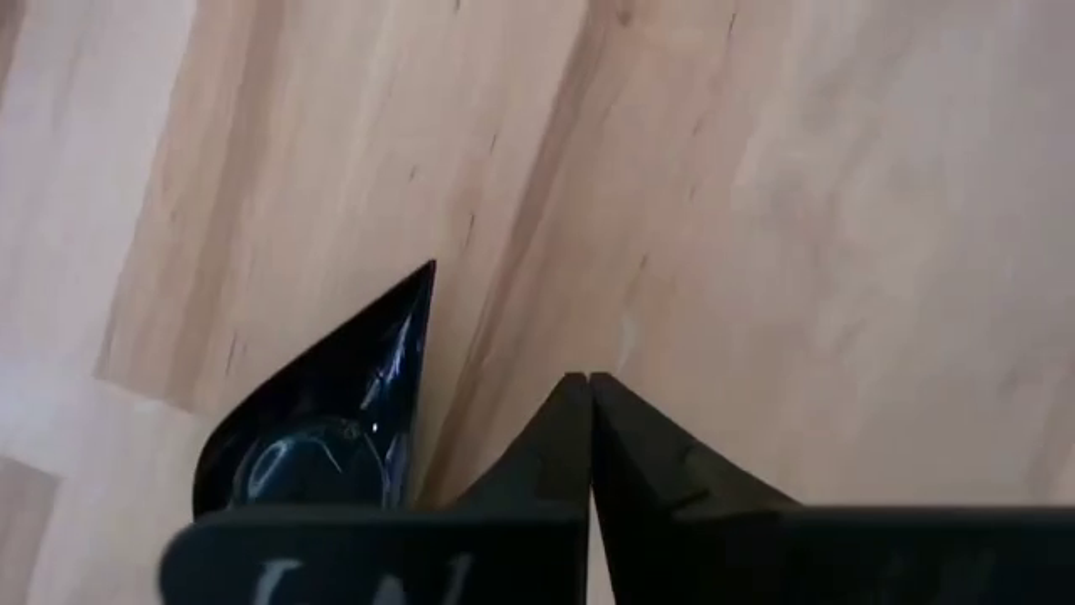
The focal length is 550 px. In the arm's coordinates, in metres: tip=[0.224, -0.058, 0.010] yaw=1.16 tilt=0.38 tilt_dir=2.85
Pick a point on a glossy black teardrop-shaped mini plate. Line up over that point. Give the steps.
Glossy black teardrop-shaped mini plate: pixel (308, 446)
Going straight down, the gripper lands at: (588, 389)
Error right in the picture ≈ -0.064 m
Error up in the picture ≈ -0.011 m
Picture right, in the arm's axes = (cos(yaw), sin(yaw)) = (cos(1.16), sin(1.16)) = (0.399, 0.917)
Picture up, in the arm's axes = (-sin(yaw), cos(yaw)) = (-0.917, 0.399)
Move = error right × picture right + error up × picture up = -0.064 × (0.399, 0.917) + (-0.011) × (-0.917, 0.399) = (-0.015, -0.063) m
New position = tip + move = (0.224, -0.058) + (-0.015, -0.063) = (0.209, -0.121) m
Distance to move = √((-0.015)² + (-0.063)²) = 0.065 m
Lined up to begin with (within 0.02 m)? 0.065 ≥ 0.02, so no
